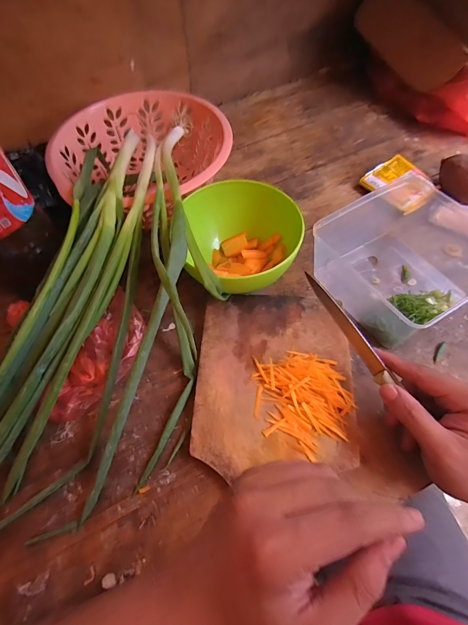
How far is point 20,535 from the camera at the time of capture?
0.921 ft

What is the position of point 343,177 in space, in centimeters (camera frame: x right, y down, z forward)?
(17.5, -21.3, 55.1)

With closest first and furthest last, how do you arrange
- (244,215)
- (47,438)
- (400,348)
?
(47,438) < (400,348) < (244,215)

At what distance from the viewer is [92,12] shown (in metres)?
0.48

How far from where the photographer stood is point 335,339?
0.37 metres

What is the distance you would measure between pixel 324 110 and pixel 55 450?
69.1 cm

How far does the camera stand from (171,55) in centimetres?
55.8

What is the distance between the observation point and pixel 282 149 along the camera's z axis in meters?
0.59

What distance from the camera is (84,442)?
0.33 m

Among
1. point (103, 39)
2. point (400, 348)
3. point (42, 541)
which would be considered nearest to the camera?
point (42, 541)

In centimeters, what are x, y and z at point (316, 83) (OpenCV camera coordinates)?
(16.5, -45.8, 70.5)

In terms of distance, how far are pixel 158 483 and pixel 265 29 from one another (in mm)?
731

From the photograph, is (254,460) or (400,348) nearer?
(254,460)

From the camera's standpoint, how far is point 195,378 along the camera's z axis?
0.35 metres

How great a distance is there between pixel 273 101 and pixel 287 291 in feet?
1.46

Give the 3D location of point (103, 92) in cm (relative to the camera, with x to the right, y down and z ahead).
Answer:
(-21.3, -35.2, 55.8)

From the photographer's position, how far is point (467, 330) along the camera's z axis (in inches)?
15.37

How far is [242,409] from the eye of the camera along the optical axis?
0.33 metres

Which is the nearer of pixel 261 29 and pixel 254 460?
pixel 254 460

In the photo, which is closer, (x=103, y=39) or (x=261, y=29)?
(x=103, y=39)

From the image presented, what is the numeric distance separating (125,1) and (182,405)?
0.55 m

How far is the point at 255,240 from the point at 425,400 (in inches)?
10.82

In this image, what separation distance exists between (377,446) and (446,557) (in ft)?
0.78
